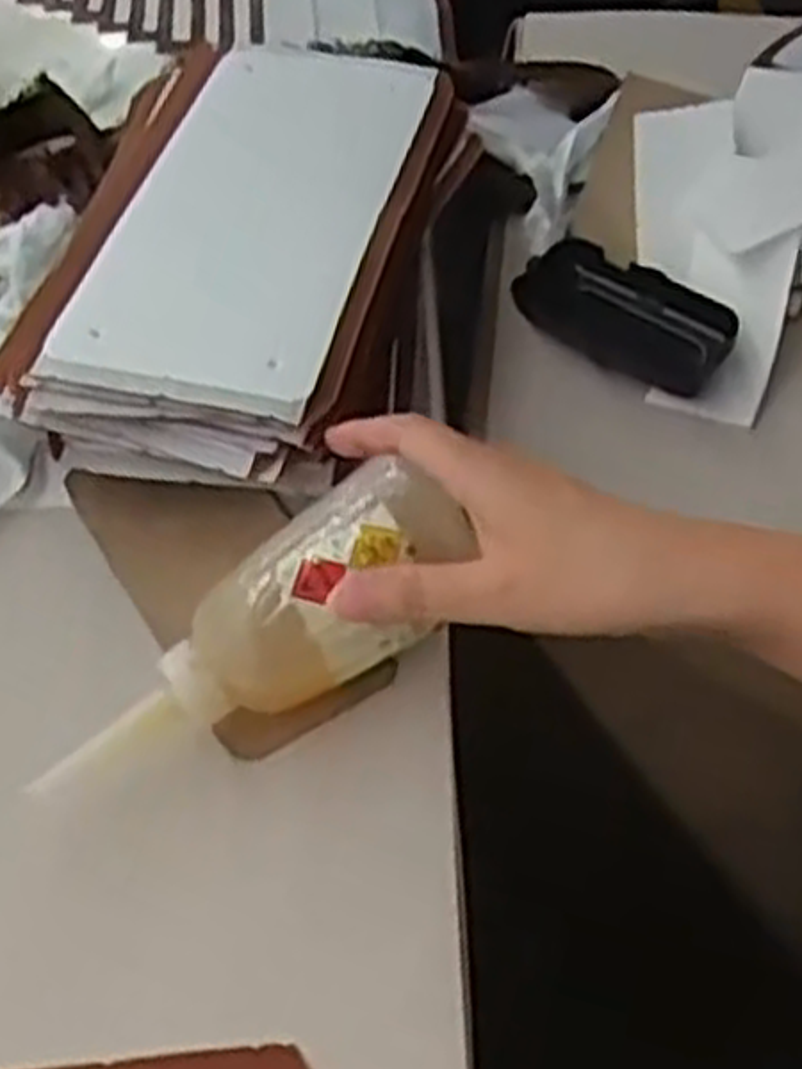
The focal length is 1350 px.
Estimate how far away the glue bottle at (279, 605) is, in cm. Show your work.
Endpoints: (41, 796), (438, 486)
True span: about 17.9 cm
Apparent span = sqrt((438 - 41)^2 + (796 - 486)^2) = 504 px
Depth = focal length * true span / apparent span = 1350 * 17.9 / 504 = 47.9 cm
